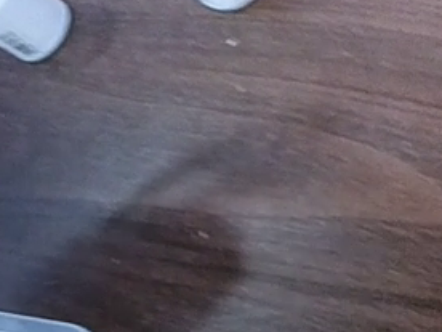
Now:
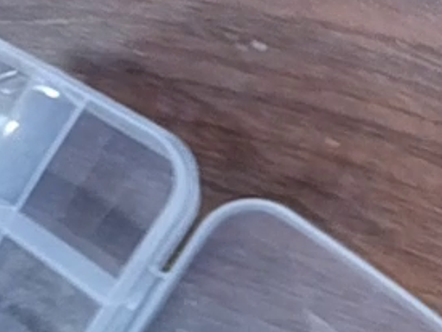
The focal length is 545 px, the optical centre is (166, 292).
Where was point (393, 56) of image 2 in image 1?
[276, 229]
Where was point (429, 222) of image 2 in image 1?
[298, 329]
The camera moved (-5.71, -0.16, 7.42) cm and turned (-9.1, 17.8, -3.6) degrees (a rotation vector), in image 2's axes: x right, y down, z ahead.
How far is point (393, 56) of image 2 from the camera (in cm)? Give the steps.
Match in image 1: (276, 229)
Lens distortion: too large to triangulate
Depth ≈ 8.8 cm
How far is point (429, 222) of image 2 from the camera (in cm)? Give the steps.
Match in image 1: (298, 329)
Lens distortion: too large to triangulate
Depth ≈ 8.7 cm
